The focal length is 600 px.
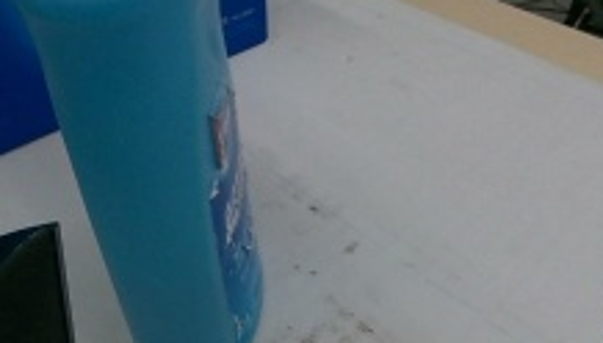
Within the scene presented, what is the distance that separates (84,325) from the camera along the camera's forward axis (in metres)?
0.248

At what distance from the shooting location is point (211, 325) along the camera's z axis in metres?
0.203

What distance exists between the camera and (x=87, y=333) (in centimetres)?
24.5

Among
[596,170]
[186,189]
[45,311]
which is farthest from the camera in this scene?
[596,170]

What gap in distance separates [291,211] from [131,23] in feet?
0.582

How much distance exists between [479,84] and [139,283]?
27.5 cm

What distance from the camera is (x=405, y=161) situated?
0.329 metres

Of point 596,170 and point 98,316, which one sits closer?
point 98,316

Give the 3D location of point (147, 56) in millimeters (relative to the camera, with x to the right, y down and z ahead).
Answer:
(-36, -27, 141)

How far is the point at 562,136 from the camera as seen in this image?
13.56 inches

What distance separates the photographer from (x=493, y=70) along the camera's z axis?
0.401 metres

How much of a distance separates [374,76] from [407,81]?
0.022 meters

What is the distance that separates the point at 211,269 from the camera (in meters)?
0.189

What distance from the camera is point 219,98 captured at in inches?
6.63

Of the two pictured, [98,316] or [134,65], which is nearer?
[134,65]

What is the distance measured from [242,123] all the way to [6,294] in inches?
11.28

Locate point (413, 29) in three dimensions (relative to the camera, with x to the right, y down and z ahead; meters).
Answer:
(0.080, -0.102, 0.445)

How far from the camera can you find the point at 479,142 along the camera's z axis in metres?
0.341

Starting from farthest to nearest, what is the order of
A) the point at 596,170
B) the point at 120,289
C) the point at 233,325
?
the point at 596,170 > the point at 233,325 > the point at 120,289

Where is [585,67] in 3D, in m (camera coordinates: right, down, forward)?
(0.192, -0.070, 0.422)

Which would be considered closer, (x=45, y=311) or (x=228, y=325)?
(x=45, y=311)

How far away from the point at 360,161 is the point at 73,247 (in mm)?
155

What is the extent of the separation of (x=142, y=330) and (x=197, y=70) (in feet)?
0.319
